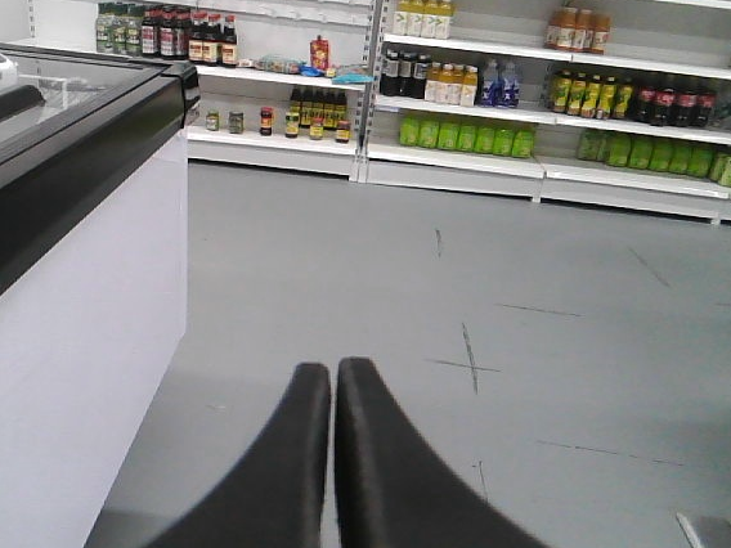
For this image, determine the depth of the white cabinet at (x=53, y=362). -> ~0.63 meters.
whats closer to the camera the grey floor at (x=554, y=322) or pixel (x=225, y=404) -> Pixel (x=225, y=404).
Depth check: is pixel (x=45, y=546) in front of pixel (x=167, y=414) from the camera's point of view? Reply YES or NO. -> YES.
Say how far the grey floor at (x=554, y=322) is from the white cabinet at (x=53, y=362). -> ~1.78 meters.
Looking at this photo, what's the depth of pixel (x=507, y=506)? -> ~1.39 meters.
How far away does pixel (x=166, y=146) sit from the point where this was shot? -> ~0.95 meters.
Which is closer to where the photo was taken from, pixel (x=684, y=515) or pixel (x=582, y=200)? -> Pixel (x=684, y=515).
